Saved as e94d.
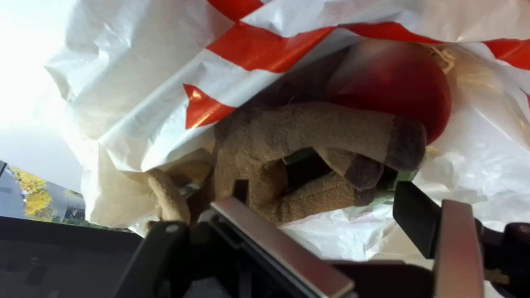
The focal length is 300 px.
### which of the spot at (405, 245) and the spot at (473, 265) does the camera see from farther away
The spot at (405, 245).

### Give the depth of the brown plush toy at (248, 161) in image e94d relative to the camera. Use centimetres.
17.5 centimeters.

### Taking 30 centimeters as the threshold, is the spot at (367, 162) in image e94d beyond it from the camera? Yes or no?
No.

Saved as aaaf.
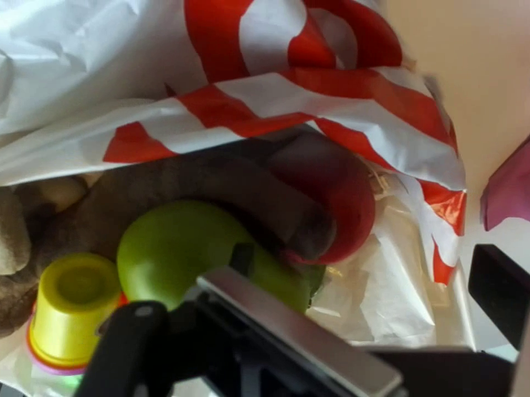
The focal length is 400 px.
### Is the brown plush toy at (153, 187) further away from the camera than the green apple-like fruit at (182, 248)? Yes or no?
Yes.

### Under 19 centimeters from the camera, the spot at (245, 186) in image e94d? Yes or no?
Yes.

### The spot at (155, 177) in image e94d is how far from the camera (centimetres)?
20.5 centimeters.

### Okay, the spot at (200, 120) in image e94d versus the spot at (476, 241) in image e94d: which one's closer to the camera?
The spot at (476, 241) in image e94d.

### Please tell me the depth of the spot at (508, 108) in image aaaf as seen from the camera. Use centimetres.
26.8 centimeters.

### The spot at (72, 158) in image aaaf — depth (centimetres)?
16.3 centimeters.

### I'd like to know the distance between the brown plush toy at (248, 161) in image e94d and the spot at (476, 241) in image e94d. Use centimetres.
11.2 centimeters.

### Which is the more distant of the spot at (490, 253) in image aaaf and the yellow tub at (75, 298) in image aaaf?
The yellow tub at (75, 298) in image aaaf.

